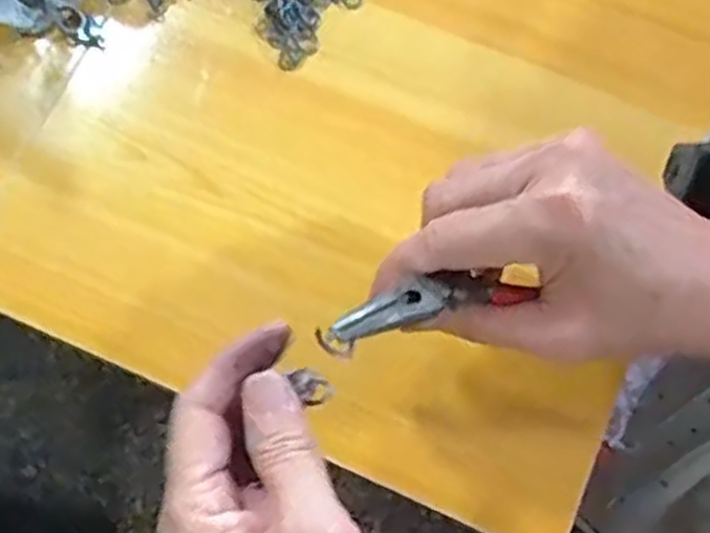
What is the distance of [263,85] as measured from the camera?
403 mm

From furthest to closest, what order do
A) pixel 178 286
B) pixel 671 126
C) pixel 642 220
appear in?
pixel 671 126, pixel 178 286, pixel 642 220

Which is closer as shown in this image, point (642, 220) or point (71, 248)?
point (642, 220)

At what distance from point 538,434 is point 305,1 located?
238 mm

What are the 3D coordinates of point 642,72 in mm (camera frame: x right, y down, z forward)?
(140, -94, 411)

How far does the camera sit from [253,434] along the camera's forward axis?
27.2 cm

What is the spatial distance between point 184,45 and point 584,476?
27.7 centimetres

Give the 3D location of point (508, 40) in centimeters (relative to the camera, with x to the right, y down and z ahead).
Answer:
(7.5, -11.0, 41.2)

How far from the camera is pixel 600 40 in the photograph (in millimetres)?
413

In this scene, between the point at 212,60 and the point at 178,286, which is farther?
the point at 212,60

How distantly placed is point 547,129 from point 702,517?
0.319 metres

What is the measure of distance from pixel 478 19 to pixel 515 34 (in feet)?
0.065

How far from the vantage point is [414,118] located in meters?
0.398

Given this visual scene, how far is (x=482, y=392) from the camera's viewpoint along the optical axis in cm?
35.0

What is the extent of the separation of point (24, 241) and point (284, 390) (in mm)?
167

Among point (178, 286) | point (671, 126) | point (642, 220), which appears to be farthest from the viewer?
point (671, 126)

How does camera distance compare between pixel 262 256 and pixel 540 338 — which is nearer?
pixel 540 338

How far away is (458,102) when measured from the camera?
39.9 cm

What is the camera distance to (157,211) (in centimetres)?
37.7

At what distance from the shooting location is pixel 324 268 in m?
0.370

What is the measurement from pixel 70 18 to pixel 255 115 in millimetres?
106

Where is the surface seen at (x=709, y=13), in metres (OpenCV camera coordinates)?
(0.177, -0.126, 0.424)

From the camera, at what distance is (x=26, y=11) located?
39.3 cm
